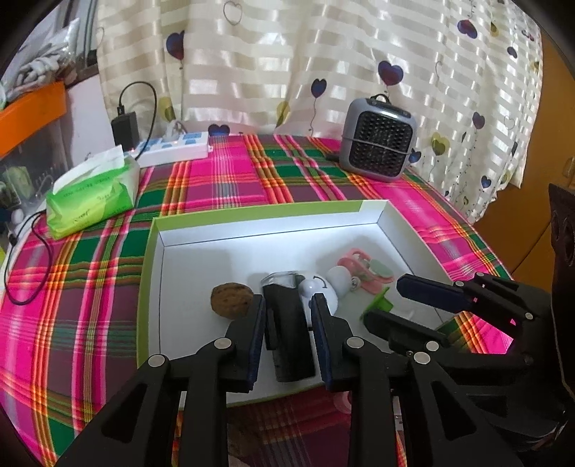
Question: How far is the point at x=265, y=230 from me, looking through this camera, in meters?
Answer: approximately 0.210 m

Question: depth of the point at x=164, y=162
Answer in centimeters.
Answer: approximately 30.6 cm

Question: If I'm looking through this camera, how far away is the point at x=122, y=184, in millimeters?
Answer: approximately 193 mm

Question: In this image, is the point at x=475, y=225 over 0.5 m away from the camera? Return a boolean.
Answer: true

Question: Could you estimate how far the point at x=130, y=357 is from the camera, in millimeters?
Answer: approximately 113 mm

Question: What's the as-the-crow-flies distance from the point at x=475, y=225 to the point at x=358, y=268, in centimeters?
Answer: approximately 91.9 cm

